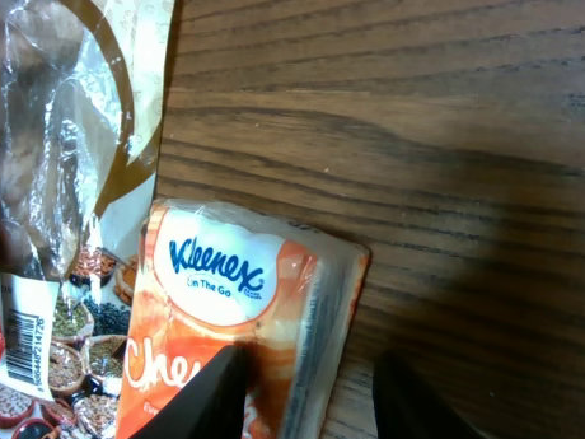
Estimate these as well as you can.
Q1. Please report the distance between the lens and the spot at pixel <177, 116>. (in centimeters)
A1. 13.3

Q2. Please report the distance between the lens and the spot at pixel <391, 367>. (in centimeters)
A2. 8.0

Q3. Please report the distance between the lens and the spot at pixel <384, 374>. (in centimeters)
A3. 8.1

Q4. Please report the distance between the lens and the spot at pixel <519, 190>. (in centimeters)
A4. 8.6

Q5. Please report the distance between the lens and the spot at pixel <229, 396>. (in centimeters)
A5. 8.0

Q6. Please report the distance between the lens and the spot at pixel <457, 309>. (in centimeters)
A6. 9.4

